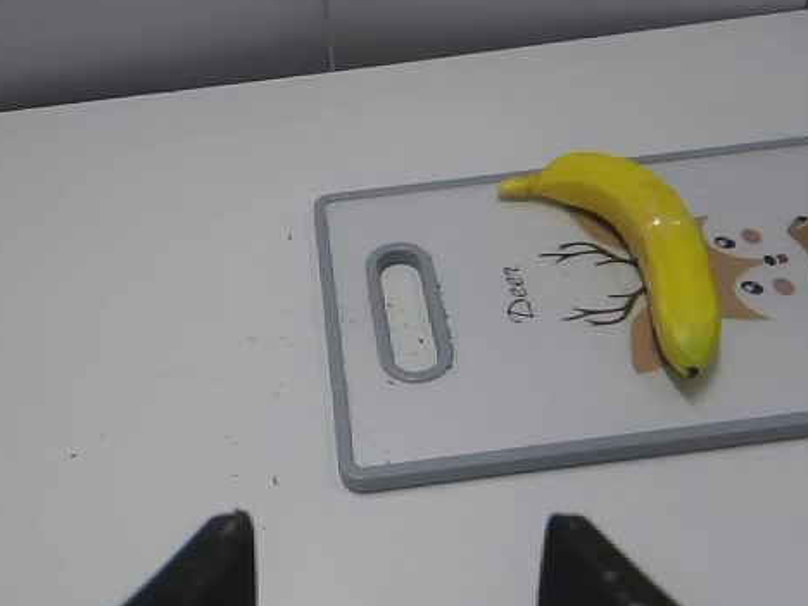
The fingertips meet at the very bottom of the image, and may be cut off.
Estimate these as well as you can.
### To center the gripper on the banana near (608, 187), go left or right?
right

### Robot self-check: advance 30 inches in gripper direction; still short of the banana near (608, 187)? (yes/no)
No

